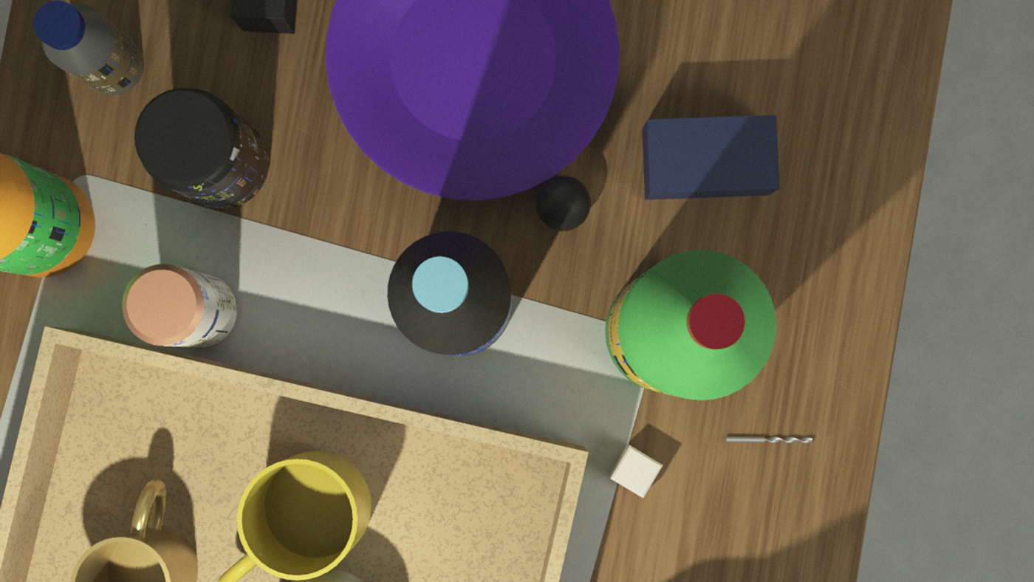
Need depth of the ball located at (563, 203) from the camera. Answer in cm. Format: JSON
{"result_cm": 115.6}
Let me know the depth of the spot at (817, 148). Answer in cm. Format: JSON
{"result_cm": 119.7}
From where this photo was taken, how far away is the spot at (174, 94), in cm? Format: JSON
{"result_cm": 105.1}
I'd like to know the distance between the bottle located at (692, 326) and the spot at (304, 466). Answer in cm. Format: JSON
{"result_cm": 40.3}
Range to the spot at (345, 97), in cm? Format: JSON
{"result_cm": 117.8}
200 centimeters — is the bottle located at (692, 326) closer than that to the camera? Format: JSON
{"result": true}
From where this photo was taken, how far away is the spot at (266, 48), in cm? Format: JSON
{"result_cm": 120.1}
